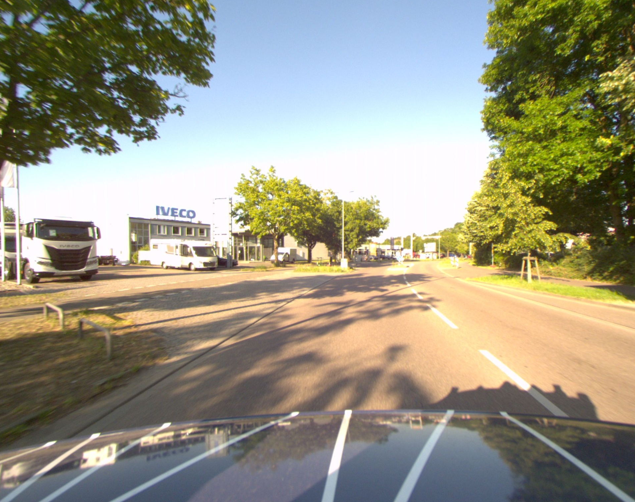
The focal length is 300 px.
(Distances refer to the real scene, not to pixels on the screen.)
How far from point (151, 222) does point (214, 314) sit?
3734 cm

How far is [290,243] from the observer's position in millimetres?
61382

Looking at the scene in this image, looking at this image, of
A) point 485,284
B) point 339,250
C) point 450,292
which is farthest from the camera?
point 339,250

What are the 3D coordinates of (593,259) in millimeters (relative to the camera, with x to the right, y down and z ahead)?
(14893, 443, 14732)

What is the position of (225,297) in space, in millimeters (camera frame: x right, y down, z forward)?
(-3518, 1819, 12245)

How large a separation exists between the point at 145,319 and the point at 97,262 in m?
12.3

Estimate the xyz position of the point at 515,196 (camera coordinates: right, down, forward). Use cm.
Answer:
(919, -253, 1311)

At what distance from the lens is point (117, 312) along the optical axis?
9341mm

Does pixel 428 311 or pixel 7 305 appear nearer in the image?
pixel 428 311

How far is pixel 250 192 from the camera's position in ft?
102

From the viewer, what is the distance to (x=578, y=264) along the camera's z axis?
58.9 feet

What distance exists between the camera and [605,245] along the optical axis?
59.1 feet

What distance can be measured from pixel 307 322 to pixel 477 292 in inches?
370

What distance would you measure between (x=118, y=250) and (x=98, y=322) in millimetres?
37524

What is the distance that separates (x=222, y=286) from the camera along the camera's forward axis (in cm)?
1591

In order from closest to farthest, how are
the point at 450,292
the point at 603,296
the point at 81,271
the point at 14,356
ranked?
the point at 14,356, the point at 603,296, the point at 450,292, the point at 81,271

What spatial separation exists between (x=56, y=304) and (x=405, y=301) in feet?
38.4

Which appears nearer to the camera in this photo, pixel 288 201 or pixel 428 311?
pixel 428 311

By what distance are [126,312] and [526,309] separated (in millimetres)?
12098

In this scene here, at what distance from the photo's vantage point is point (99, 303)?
1101cm

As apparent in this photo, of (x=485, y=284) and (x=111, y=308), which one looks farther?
(x=485, y=284)

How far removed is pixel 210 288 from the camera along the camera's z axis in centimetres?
1500

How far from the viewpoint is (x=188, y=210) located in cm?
4551
